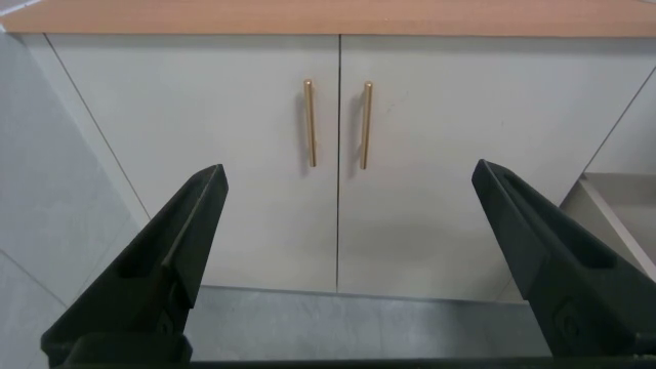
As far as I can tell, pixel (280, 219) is 62.4 cm from the camera.
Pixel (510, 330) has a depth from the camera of 83.9 cm.
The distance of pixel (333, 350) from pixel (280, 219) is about 40.2 cm.
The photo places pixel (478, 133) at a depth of 47.1 cm.
